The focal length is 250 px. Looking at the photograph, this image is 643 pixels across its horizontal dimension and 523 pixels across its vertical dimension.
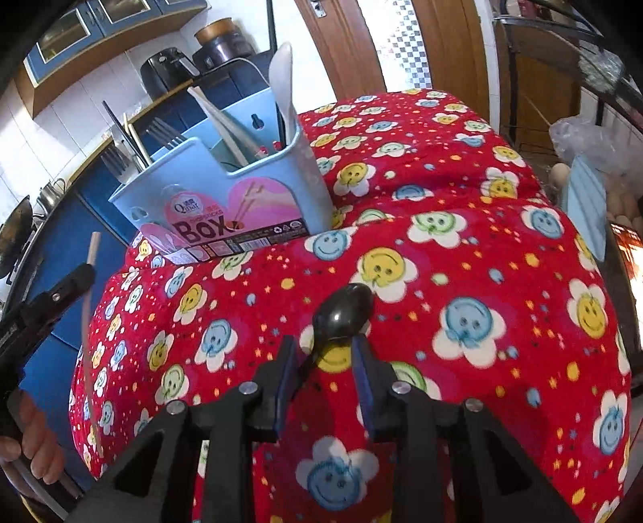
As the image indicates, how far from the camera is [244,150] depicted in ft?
0.584

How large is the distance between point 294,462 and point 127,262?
0.393 meters

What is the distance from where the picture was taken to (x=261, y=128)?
0.559 feet

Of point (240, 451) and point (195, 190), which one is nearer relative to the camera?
point (240, 451)

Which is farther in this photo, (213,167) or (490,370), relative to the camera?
(213,167)

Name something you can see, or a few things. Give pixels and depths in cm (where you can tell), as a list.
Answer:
- utensil box (225, 201): 16.2 cm
- black spoon (344, 310): 12.6 cm
- blue plate (585, 205)

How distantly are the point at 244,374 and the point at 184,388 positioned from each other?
58 mm

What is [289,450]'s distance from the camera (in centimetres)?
10.4

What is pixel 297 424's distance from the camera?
0.364 feet

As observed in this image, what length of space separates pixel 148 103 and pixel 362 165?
1429 mm

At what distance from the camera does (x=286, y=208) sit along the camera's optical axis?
16.9cm

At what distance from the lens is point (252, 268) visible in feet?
0.614

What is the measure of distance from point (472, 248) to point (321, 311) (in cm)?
10.0

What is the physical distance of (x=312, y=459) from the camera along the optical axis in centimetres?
9.7

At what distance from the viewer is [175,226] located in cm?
18.2

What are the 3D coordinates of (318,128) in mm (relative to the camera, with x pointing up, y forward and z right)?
(217, 307, -6)

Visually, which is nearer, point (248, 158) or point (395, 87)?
point (248, 158)

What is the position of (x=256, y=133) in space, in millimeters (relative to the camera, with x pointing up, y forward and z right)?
(121, 174, -55)
